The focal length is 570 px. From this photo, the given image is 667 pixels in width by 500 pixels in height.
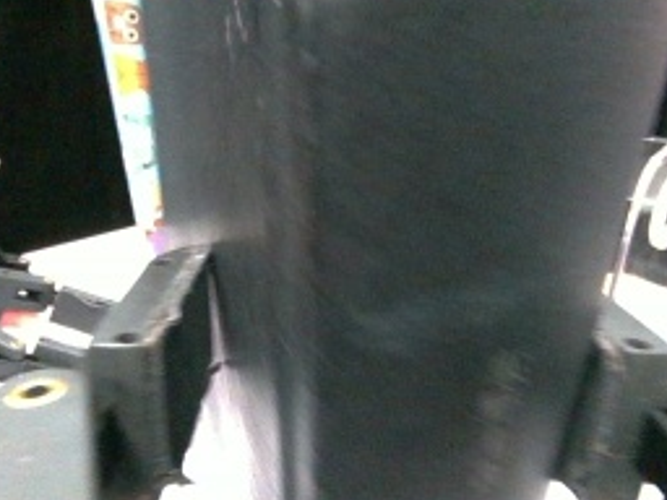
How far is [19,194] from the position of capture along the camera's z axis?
1.150 metres

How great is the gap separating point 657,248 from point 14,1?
46.20 inches

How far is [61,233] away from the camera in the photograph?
123.0 cm

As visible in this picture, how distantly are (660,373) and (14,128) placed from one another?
1.268m

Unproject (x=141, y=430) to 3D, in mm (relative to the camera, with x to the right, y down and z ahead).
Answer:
(-25, 24, 72)

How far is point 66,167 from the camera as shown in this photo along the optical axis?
1207 millimetres

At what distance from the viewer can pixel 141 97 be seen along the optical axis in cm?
31.9

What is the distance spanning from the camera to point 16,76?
3.582 feet

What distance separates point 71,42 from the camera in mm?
1150

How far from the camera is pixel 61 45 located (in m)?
1.137

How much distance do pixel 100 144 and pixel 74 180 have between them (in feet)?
0.328

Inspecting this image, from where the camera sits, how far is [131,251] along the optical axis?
1.666ft

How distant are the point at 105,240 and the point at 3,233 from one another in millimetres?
771

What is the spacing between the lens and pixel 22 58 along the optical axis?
1.091m

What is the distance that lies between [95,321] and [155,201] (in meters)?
0.080

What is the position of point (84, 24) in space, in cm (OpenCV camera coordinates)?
(-51.4, -46.4, 116.0)

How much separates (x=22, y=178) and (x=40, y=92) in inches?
7.04

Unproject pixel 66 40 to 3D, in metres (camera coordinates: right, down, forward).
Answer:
(-0.544, -0.427, 1.142)
